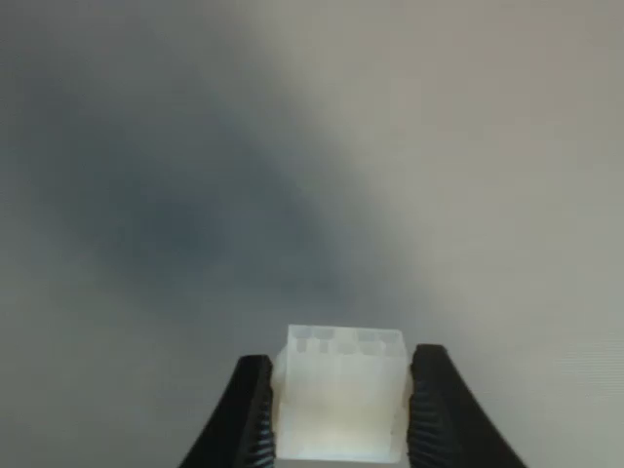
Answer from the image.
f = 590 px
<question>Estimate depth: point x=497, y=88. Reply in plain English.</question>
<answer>Point x=497, y=88 sits 13.2 cm from the camera.</answer>
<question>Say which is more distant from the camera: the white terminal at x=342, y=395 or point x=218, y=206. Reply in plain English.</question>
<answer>Seen from the camera, of the white terminal at x=342, y=395 and point x=218, y=206 the further one is point x=218, y=206.</answer>
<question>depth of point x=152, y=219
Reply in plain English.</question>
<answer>Along the camera's viewing axis, point x=152, y=219 is 13.9 cm out.</answer>
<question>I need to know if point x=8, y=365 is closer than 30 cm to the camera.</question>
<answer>Yes</answer>
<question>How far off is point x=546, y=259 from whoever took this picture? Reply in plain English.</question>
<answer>The distance from the camera to point x=546, y=259 is 15.1 cm.</answer>
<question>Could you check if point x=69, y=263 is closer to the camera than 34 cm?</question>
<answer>Yes</answer>
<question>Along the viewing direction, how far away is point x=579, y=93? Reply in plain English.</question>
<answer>Point x=579, y=93 lies at roughly 13.4 cm from the camera.</answer>
